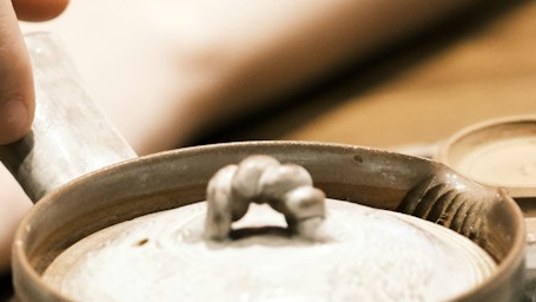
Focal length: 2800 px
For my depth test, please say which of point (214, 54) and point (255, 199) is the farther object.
Point (214, 54)
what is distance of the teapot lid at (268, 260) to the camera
About 53.0 centimetres
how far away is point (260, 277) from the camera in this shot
About 52.5 centimetres
